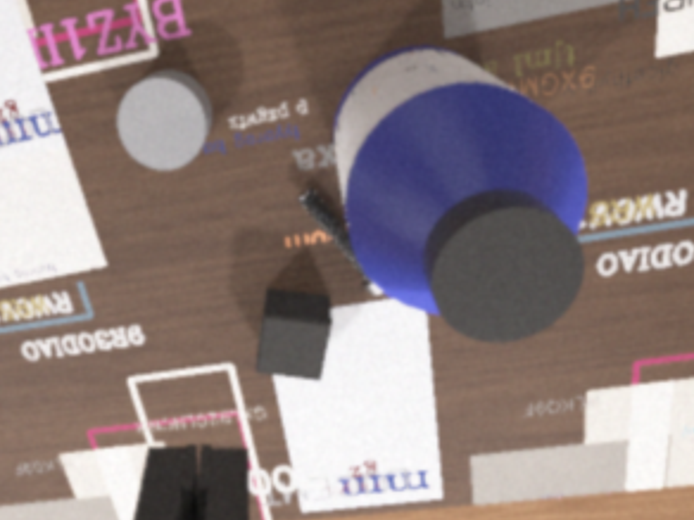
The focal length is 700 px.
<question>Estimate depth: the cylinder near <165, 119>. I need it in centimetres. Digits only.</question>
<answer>25.6</answer>
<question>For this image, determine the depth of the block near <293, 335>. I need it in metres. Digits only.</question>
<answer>0.283</answer>
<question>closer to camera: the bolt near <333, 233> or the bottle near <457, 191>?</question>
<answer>bottle</answer>
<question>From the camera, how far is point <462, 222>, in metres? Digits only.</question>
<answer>0.150</answer>
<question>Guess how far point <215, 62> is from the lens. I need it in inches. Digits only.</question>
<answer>10.6</answer>
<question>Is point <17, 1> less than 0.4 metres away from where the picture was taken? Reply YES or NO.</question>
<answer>YES</answer>
